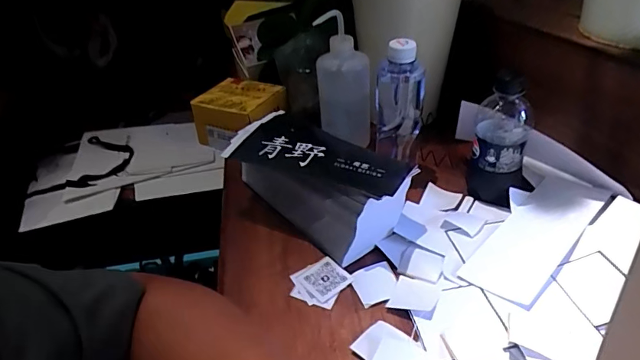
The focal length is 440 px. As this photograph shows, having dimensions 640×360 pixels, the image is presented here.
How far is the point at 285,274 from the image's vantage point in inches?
18.59

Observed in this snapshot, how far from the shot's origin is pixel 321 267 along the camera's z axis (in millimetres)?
471

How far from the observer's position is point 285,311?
0.438 meters

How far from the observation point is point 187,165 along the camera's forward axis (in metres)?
1.074

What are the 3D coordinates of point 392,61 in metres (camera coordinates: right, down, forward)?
(0.085, -0.139, 0.516)

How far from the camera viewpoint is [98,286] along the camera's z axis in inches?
14.14

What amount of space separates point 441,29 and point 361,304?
1.476 ft

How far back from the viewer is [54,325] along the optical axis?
306 mm

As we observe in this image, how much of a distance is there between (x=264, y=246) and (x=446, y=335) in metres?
0.221

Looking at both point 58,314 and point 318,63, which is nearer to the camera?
point 58,314

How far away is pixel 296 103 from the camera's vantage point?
71.1cm

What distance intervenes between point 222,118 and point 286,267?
0.277 meters

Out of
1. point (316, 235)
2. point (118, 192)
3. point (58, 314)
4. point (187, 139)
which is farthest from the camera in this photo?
point (187, 139)

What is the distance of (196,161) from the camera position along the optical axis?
108.7cm

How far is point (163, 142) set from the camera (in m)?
1.165

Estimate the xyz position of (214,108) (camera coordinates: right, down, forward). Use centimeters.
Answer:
(-15.7, -10.6, 65.2)

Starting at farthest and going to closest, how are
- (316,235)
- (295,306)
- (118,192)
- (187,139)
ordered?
(187,139), (118,192), (316,235), (295,306)

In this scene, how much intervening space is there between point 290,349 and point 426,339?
12.2 cm

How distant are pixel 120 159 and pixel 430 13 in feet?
2.734

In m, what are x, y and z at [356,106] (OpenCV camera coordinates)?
(0.051, -0.103, 0.610)

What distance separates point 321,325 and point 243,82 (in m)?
0.435

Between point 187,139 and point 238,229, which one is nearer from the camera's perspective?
point 238,229

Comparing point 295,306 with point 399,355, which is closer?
point 399,355
